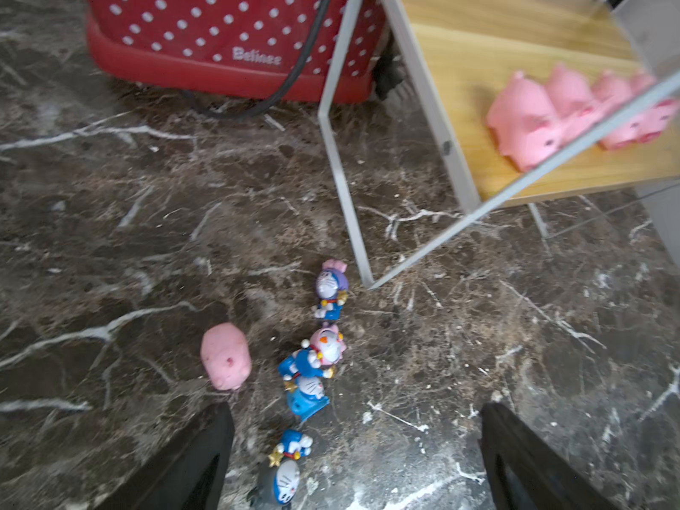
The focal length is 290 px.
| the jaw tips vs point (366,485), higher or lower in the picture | higher |
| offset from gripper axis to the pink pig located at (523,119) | right 8.9 centimetres; up 8.0 centimetres |
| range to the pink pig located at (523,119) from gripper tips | 15.7 centimetres |
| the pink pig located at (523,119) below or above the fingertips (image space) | above |
